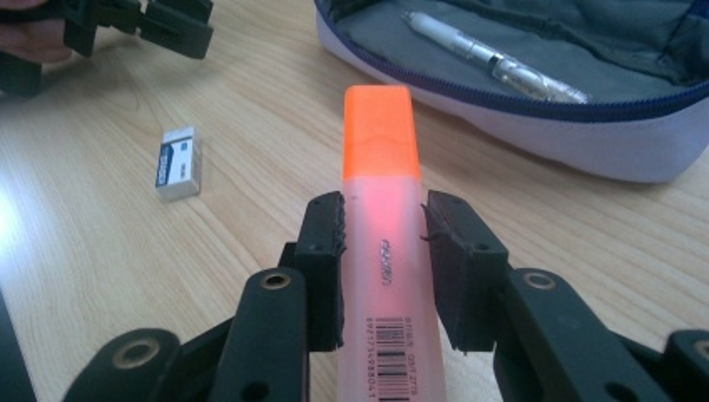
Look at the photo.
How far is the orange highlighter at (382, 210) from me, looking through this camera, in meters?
0.086
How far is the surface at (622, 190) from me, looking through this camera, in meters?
0.156
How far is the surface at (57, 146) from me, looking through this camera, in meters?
0.223
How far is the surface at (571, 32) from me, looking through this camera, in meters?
0.214
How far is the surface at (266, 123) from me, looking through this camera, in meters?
0.213
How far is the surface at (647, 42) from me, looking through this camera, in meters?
0.197
